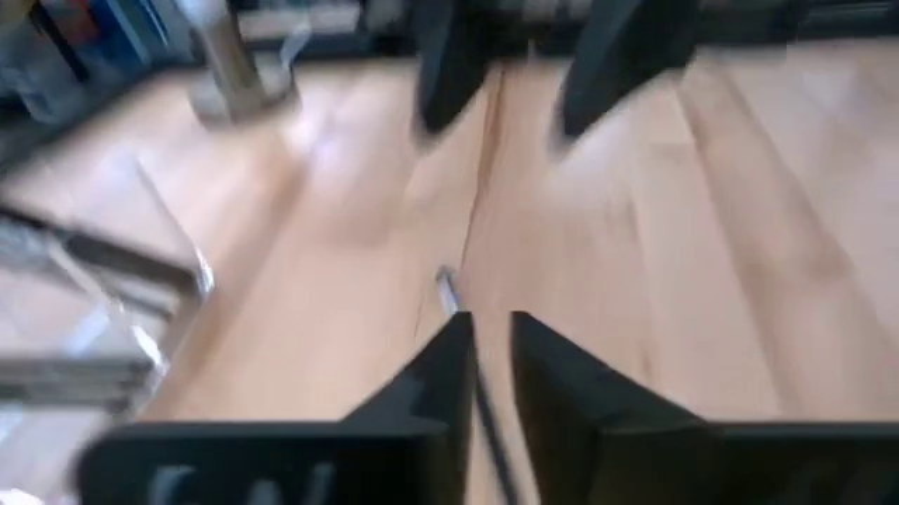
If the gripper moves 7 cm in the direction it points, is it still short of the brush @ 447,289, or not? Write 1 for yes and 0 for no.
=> 1
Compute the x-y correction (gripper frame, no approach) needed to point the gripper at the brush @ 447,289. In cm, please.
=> left: 1.3 / down: 3.8
